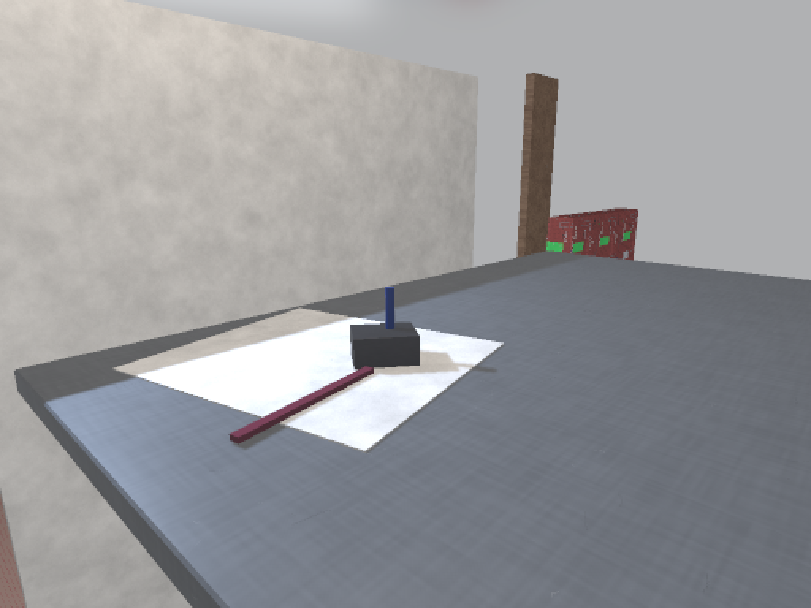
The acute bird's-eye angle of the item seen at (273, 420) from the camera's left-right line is 56 degrees.
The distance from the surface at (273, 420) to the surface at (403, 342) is 17 centimetres.
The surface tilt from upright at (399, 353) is 0 degrees.
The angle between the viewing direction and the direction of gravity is 76 degrees.
